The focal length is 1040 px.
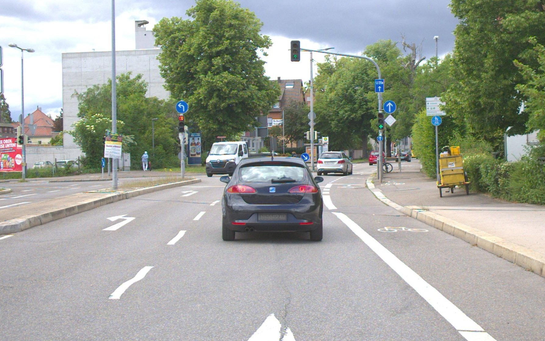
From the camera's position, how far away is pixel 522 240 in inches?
657

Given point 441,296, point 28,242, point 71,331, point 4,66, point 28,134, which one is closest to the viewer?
point 71,331

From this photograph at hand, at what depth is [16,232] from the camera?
19.3m

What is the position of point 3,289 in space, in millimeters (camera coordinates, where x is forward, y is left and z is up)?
(11879, 3057, -1339)

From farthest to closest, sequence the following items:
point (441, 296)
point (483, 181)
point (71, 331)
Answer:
point (483, 181)
point (441, 296)
point (71, 331)

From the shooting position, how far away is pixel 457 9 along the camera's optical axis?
28.4 m

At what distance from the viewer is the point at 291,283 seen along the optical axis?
12.6 meters

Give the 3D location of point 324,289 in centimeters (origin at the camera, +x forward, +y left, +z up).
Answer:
(1218, -61, -138)

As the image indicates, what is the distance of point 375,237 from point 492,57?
1181 cm

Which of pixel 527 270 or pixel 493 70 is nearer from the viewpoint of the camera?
pixel 527 270

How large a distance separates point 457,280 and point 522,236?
4848mm

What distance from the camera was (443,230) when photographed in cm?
2071

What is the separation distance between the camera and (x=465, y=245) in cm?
1752

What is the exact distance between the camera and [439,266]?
14455mm

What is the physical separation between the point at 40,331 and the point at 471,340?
3698 millimetres

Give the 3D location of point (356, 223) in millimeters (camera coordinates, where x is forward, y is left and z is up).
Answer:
(22999, -1851, -1160)

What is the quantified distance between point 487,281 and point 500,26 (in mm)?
16259

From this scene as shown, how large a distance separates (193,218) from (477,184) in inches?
393

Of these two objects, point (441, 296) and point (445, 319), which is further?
point (441, 296)

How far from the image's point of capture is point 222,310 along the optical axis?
33.8 ft

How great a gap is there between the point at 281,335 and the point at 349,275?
4.40 m

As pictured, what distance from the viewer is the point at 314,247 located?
56.4 ft

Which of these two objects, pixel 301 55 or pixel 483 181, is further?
pixel 301 55
